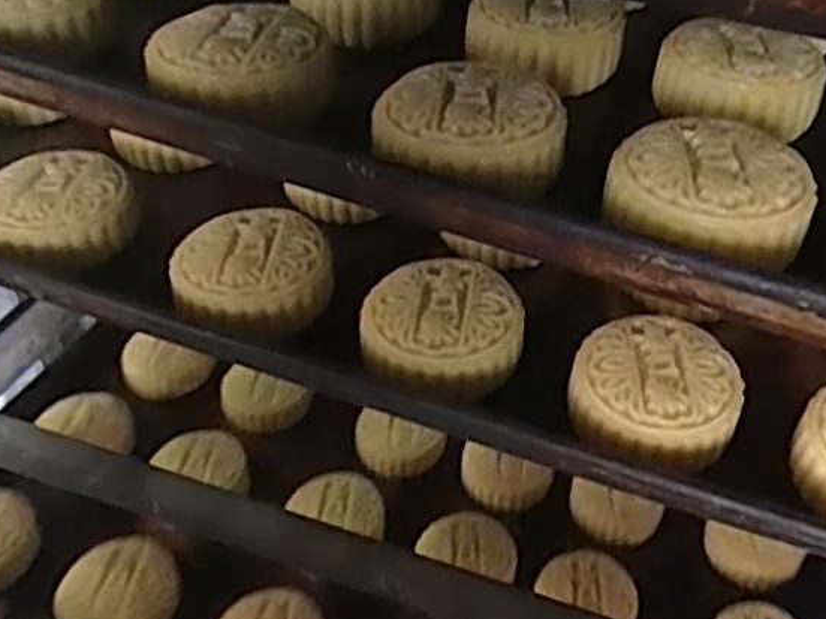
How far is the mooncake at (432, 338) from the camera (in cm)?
37.5
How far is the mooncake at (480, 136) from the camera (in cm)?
31.2
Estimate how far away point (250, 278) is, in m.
0.379
